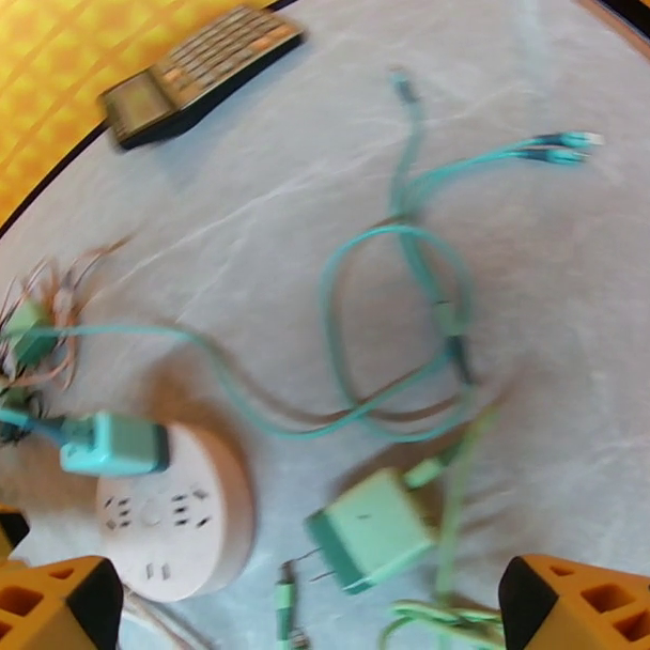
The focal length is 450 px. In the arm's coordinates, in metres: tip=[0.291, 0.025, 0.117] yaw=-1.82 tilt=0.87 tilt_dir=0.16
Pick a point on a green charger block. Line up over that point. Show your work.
Green charger block: at (370, 534)
Where the gripper would land: (408, 531)
Error right in the image ~ -0.016 m
Error up in the image ~ -0.001 m
Image right, in the arm's axes = (cos(yaw), sin(yaw)) = (cos(-1.82), sin(-1.82)) = (-0.247, -0.969)
Image up, in the arm's axes = (-sin(yaw), cos(yaw)) = (0.969, -0.247)
Move = error right * image right + error up * image up = -0.016 * (-0.247, -0.969) + (-0.001) * (0.969, -0.247) = (0.003, 0.016) m
Target = tip + move = (0.291, 0.025) + (0.003, 0.016) = (0.294, 0.041) m
Distance to move = sqrt(0.003**2 + 0.016**2) = 0.016 m
Lined up already (within 0.02 m)? 0.016 < 0.02, so yes
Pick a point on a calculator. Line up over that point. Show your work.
Calculator: at (159, 103)
Where the gripper would land: (408, 531)
Error right in the image ~ -0.181 m
Error up in the image ~ 0.321 m
Image right, in the arm's axes = (cos(yaw), sin(yaw)) = (cos(-1.82), sin(-1.82)) = (-0.247, -0.969)
Image up, in the arm's axes = (-sin(yaw), cos(yaw)) = (0.969, -0.247)
Move = error right * image right + error up * image up = -0.181 * (-0.247, -0.969) + 0.321 * (0.969, -0.247) = (0.356, 0.096) m
Target = tip + move = (0.291, 0.025) + (0.356, 0.096) = (0.647, 0.121) m
Distance to move = sqrt(0.356**2 + 0.096**2) = 0.369 m
Lined up already (within 0.02 m)? 0.369 >= 0.02, so no
